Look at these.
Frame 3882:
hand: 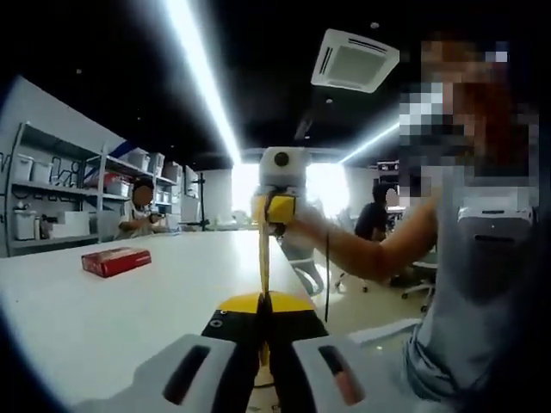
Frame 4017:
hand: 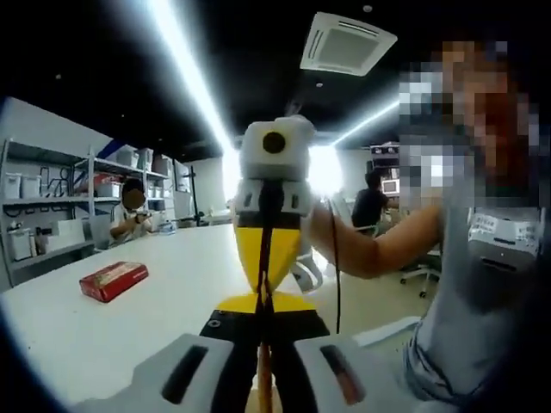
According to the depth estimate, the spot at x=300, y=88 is 2.51 m from the camera.
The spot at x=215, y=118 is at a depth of 3.19 m.
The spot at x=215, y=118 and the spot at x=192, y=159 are 1.88 m apart.
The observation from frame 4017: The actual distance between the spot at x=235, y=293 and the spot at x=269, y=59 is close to 2.57 m.
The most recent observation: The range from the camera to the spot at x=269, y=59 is 1.80 m.
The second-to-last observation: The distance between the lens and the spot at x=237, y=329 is 0.07 m.
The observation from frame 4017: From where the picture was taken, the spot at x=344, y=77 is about 2.09 m away.
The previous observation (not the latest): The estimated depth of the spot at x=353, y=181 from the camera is 4.75 m.
